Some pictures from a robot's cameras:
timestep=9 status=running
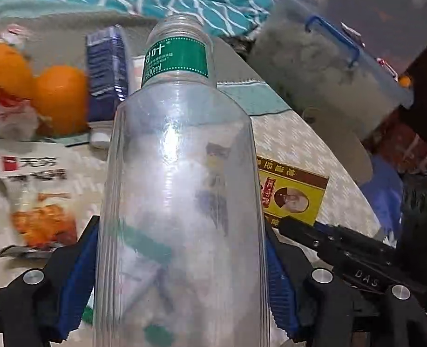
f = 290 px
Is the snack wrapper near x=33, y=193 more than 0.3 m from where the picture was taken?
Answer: No.
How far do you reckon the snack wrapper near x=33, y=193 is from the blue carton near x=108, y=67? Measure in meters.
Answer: 0.147 m.
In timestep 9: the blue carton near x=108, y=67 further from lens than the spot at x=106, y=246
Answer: Yes.
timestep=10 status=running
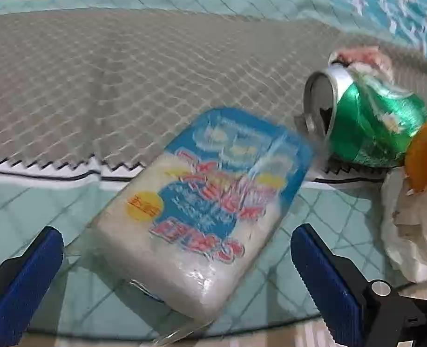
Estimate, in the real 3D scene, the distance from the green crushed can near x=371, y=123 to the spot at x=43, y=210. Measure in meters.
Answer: 0.198 m.
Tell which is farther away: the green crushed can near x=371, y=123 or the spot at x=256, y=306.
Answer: The green crushed can near x=371, y=123.
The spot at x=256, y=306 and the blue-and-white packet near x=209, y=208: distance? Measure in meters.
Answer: 0.061 m.
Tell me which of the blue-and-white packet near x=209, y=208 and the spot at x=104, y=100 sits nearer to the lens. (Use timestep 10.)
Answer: The blue-and-white packet near x=209, y=208.
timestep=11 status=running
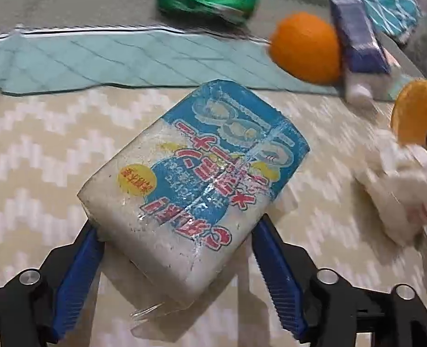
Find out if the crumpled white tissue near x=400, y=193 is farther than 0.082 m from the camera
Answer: Yes.
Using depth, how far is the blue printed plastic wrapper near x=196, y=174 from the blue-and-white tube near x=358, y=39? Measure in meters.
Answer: 0.256 m.
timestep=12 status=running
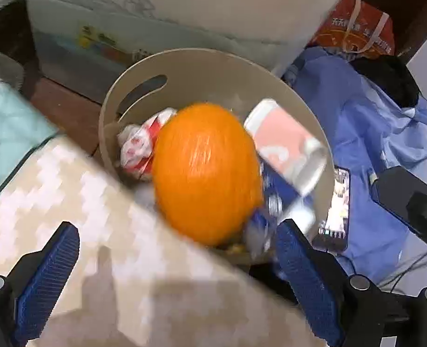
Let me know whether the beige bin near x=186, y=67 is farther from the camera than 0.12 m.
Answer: Yes.
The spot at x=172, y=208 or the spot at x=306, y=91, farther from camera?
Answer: The spot at x=306, y=91.
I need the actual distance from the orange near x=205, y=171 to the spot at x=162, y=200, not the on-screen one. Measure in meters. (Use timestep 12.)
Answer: 0.030 m.
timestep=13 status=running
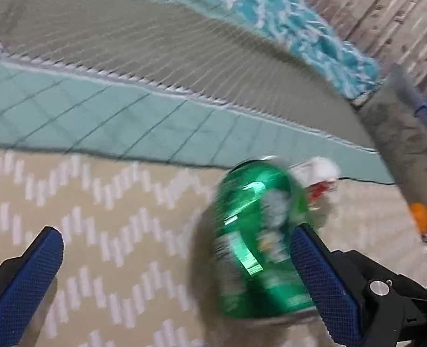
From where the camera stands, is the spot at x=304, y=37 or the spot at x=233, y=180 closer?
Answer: The spot at x=233, y=180.
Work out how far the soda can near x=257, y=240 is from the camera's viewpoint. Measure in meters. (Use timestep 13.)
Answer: 0.151 m.
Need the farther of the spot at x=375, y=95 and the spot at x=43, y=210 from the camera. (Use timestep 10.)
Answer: The spot at x=375, y=95.
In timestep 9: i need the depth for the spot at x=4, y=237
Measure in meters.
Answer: 0.181 m.
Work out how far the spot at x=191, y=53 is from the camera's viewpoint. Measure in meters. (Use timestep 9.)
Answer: 0.130 m.
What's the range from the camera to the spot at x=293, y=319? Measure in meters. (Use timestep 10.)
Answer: 0.132 m.
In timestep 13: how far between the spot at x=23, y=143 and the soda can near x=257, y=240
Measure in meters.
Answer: 0.149 m.
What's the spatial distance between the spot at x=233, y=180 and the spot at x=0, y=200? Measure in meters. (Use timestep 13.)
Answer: 0.134 m.
